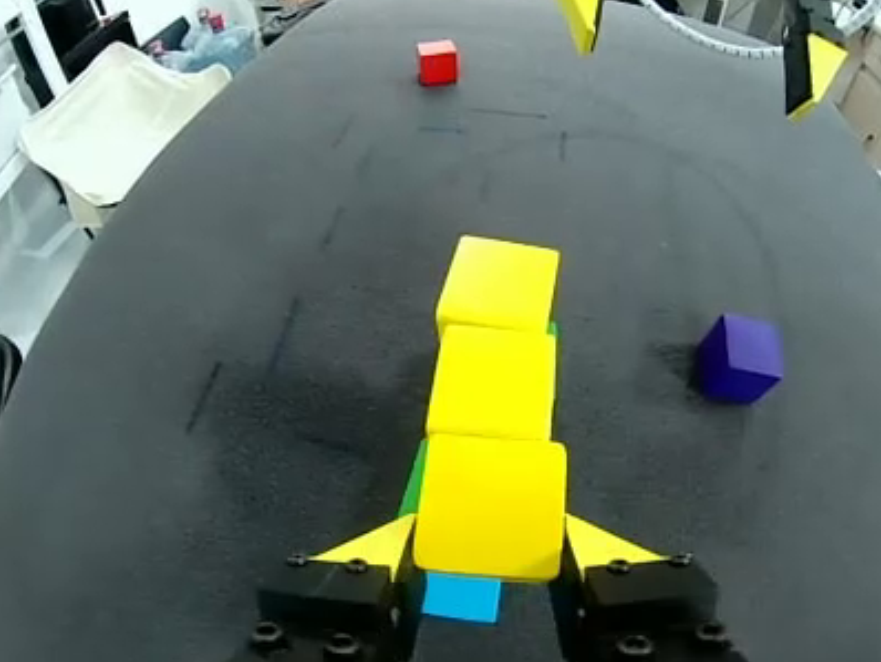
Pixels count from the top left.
farther one between the purple cube @ [738, 357] and the red cube @ [437, 56]	The red cube
width across the yellow cube @ [492, 494]	30mm
the yellow cube @ [492, 494] depth	96mm
